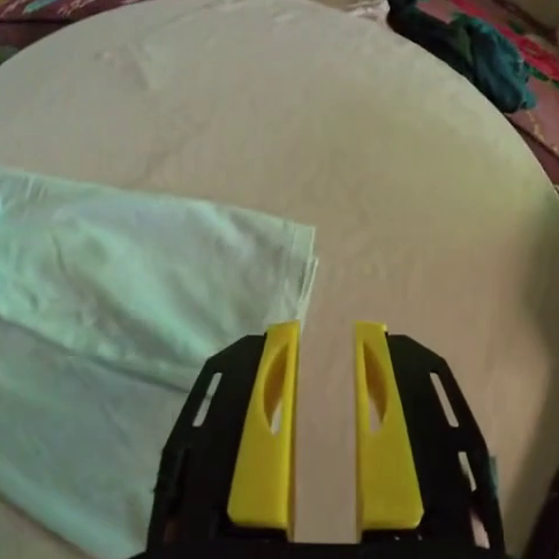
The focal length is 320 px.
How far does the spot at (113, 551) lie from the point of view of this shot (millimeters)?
178

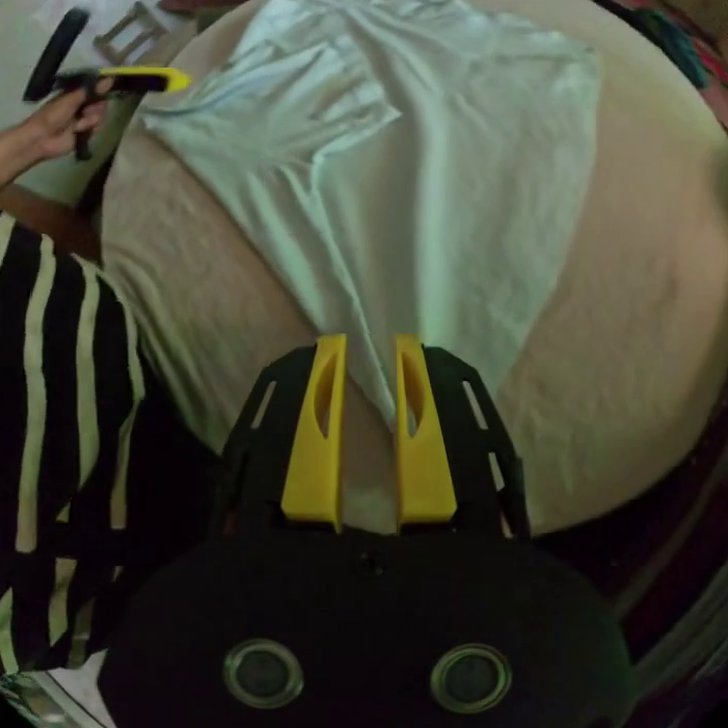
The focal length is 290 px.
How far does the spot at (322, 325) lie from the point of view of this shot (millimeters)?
248

